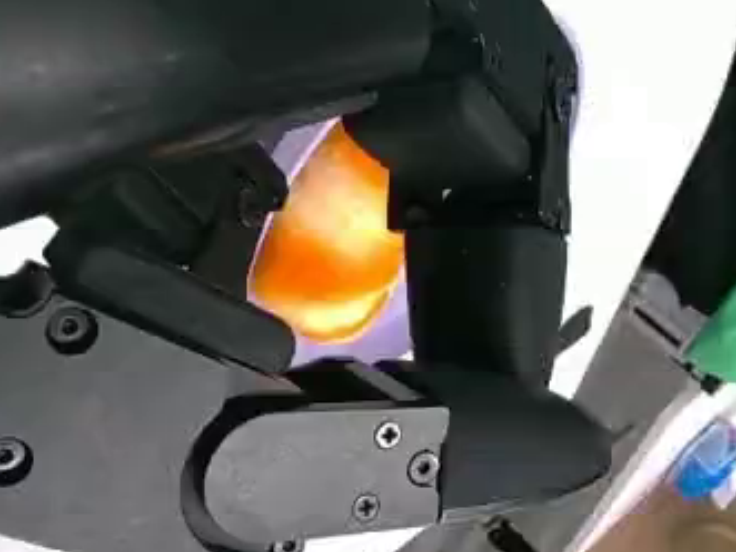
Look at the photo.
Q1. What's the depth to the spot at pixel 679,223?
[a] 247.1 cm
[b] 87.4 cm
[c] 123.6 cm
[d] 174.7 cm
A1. b

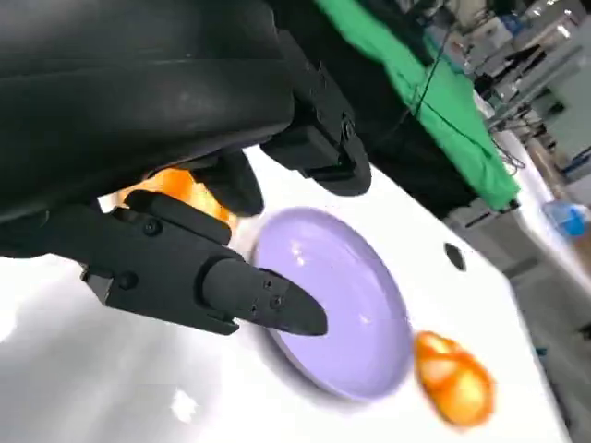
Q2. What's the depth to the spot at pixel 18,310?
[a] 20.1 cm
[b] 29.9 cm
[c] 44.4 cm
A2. a

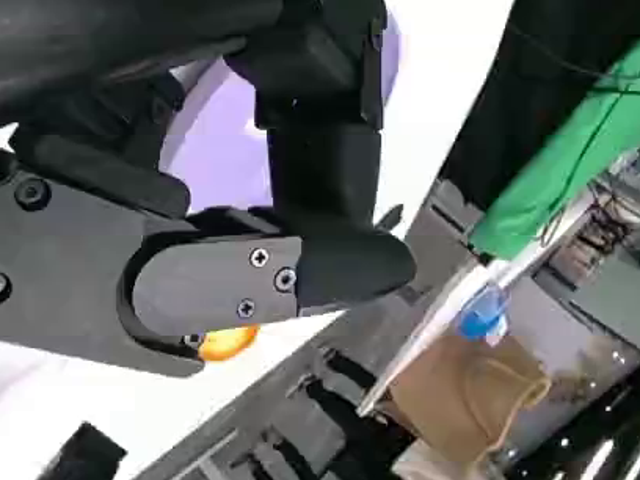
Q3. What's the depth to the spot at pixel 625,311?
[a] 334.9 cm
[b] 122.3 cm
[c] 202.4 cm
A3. b

